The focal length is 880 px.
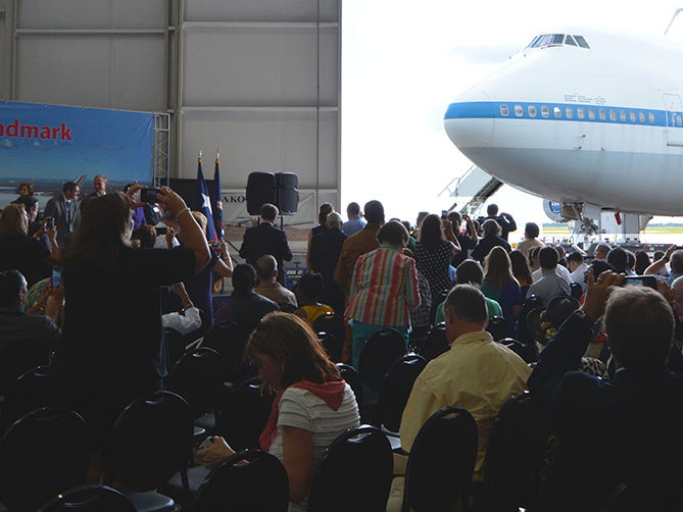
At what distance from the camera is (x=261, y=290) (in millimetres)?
5279

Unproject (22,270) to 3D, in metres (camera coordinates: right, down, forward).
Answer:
(-1.83, 0.08, 5.10)

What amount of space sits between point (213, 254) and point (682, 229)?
44.9m

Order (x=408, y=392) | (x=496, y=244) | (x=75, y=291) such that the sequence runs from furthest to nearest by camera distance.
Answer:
(x=496, y=244), (x=408, y=392), (x=75, y=291)

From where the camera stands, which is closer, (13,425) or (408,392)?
(13,425)

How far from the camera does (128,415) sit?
2.77m

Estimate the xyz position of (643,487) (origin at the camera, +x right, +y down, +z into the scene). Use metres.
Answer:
(0.69, 0.52, 2.01)

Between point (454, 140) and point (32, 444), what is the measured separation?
454 inches

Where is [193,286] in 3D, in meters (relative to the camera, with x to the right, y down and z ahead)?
(-0.90, 0.18, 5.41)

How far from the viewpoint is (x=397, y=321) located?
5127mm

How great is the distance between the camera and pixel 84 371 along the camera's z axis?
9.91ft

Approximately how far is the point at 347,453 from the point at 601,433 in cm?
65

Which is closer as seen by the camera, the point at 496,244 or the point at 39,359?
the point at 39,359

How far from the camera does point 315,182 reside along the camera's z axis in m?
12.5

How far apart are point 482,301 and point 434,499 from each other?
2.28 feet

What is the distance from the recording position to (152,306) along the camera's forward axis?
10.2 feet

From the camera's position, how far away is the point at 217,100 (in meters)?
12.6

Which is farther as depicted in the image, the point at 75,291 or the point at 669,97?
the point at 669,97

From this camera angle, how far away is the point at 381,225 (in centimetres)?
582

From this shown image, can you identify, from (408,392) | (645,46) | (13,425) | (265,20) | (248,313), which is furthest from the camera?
(645,46)

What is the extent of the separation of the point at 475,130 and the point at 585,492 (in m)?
11.4

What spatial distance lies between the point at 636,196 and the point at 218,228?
7.96m

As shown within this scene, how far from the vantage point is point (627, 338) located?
2.19 m
